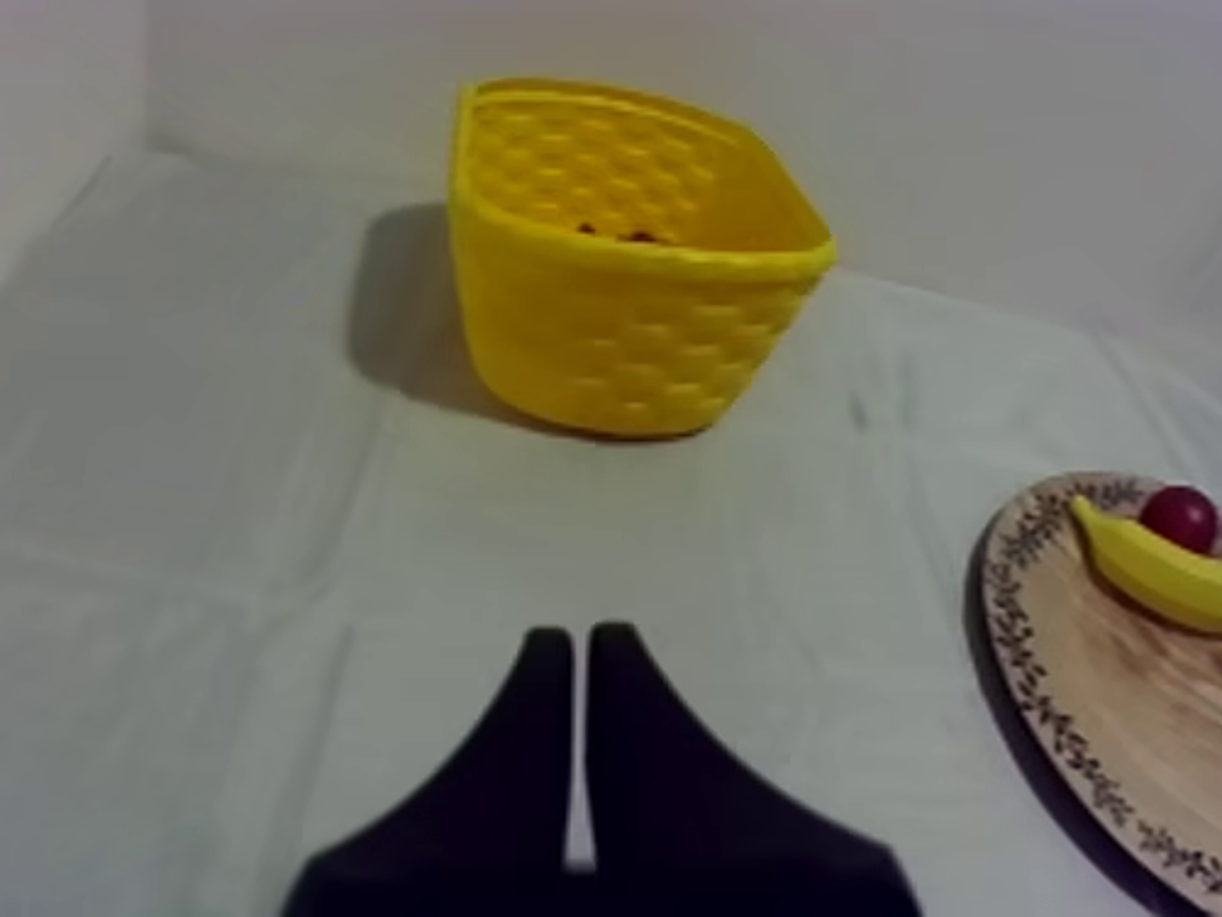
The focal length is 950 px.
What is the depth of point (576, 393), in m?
0.452
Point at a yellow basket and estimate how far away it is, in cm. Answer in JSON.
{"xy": [620, 330], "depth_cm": 42.1}
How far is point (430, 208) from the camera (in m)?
0.649
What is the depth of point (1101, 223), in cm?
64.5
